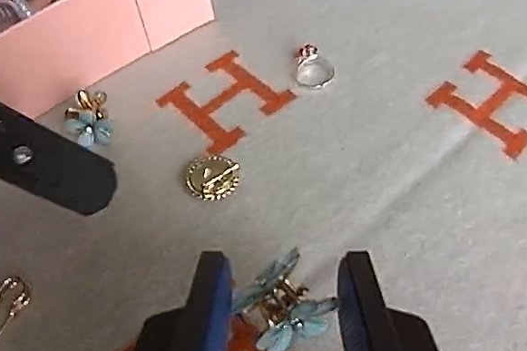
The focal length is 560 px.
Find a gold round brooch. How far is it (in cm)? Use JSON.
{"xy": [213, 177], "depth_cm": 19.9}
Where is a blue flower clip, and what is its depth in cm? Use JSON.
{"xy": [91, 121], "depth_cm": 21.4}
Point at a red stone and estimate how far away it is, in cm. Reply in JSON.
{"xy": [313, 68], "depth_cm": 23.9}
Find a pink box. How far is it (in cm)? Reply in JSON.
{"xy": [154, 7], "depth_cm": 24.5}
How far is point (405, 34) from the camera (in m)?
0.249
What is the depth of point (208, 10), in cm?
26.5
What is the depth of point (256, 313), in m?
0.159
